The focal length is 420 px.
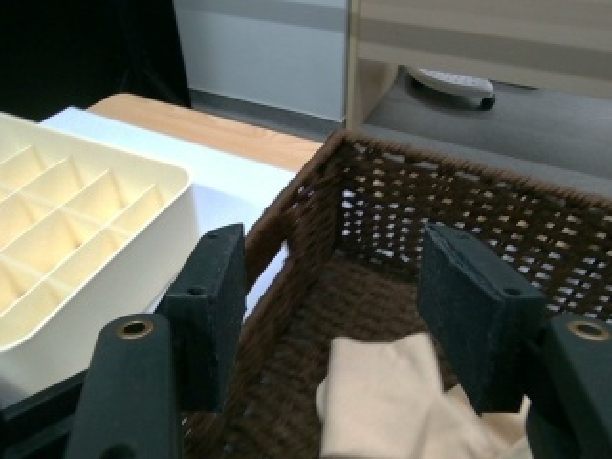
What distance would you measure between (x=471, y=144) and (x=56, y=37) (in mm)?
1446

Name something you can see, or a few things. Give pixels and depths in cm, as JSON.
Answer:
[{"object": "basket wall", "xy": [488, 213], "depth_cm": 28.6}, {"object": "beige cloth", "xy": [375, 396], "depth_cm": 24.6}]

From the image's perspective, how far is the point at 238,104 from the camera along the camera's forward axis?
1733 millimetres

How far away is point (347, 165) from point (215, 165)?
8.81 inches

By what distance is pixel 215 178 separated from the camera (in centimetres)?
47.0

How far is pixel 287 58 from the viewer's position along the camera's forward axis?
150.9 centimetres

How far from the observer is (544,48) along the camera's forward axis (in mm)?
1164

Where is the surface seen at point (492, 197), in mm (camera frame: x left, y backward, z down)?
(-124, -278, -21)

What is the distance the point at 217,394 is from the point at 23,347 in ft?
0.73

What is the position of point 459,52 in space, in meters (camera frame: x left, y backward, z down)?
(-0.468, -1.268, -0.539)

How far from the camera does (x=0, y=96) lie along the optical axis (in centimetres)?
115.9

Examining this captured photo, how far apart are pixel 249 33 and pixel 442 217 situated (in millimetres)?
1422

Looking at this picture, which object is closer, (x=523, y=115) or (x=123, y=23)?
(x=123, y=23)

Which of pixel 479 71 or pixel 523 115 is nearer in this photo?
pixel 479 71

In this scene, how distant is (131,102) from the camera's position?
0.65 meters

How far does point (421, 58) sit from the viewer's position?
1.33 meters

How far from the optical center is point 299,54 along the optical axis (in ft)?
4.85

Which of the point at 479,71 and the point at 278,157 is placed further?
the point at 479,71
